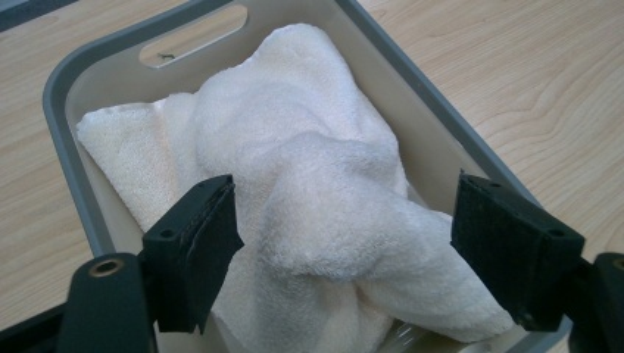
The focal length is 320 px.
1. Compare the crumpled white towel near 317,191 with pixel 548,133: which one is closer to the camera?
The crumpled white towel near 317,191.
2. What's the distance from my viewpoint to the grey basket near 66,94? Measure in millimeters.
190 mm.
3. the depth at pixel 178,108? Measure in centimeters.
20.7 cm.
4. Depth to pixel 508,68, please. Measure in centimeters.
28.6 cm.
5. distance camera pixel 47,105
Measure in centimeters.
17.8 cm.
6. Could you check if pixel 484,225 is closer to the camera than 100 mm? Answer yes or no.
Yes.
